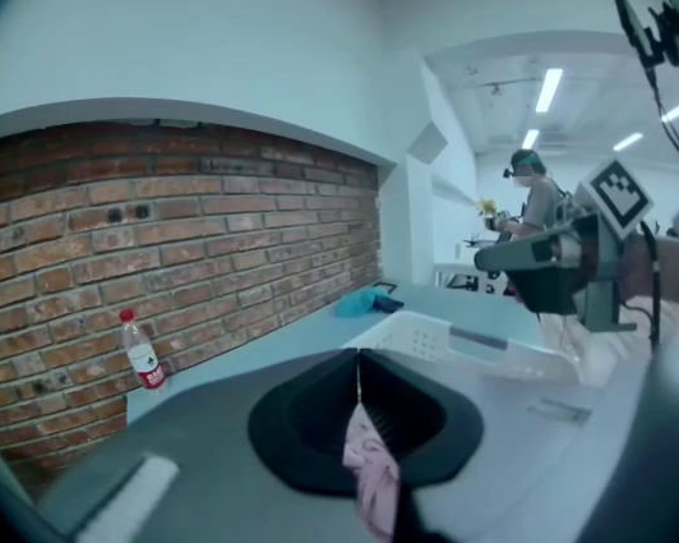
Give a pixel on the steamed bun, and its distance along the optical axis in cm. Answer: not in frame
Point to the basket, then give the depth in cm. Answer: (437, 341), 26 cm
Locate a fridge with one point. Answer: not in frame
